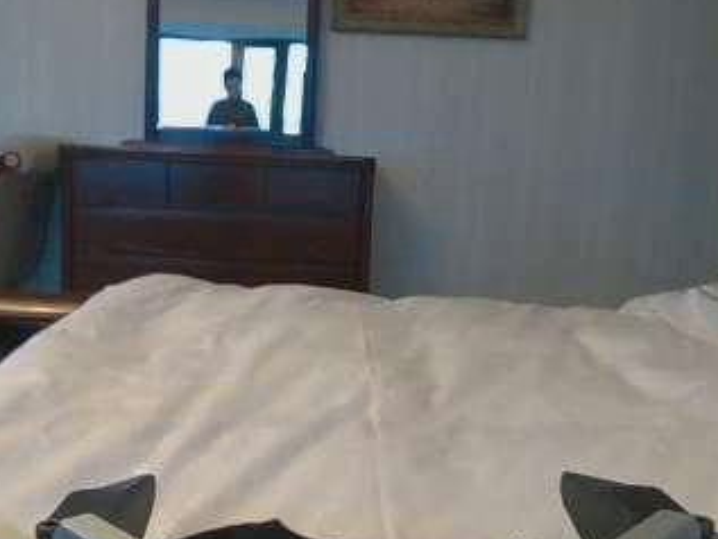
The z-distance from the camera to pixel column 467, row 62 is 3.72 meters.
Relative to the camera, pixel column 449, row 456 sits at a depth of 0.87 meters.
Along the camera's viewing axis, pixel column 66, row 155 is 3.23 meters out.
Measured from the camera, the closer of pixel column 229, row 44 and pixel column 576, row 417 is pixel column 576, row 417.
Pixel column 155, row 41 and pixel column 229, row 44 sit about 0.30 meters from each other.
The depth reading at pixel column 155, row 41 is 3.59 meters.
